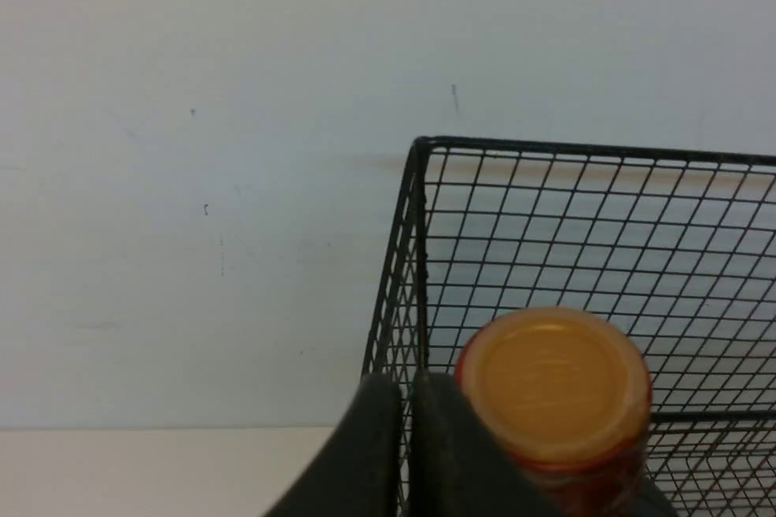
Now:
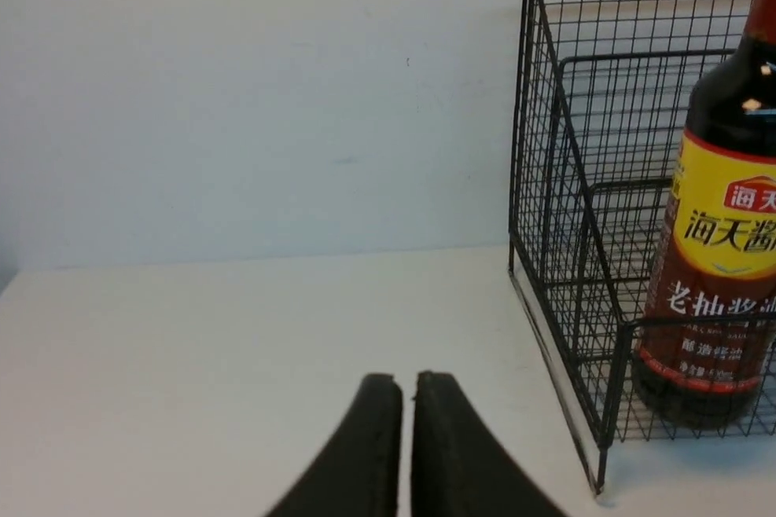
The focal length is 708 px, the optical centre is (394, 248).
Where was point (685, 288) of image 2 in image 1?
out of view
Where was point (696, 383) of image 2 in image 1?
out of view
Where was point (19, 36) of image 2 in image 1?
out of view
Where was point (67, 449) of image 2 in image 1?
out of view
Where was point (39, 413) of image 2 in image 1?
out of view
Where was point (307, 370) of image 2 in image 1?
out of view
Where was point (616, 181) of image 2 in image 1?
hidden
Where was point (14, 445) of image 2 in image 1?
out of view
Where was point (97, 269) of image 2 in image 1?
out of view
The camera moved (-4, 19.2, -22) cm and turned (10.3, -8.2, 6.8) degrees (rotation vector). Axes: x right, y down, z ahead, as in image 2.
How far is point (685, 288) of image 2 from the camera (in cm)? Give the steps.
Same point in image 1: out of view, so can't triangulate
Depth ≈ 34.7 cm
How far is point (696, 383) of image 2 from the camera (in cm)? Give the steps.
Same point in image 1: out of view, so can't triangulate
Depth ≈ 36.6 cm
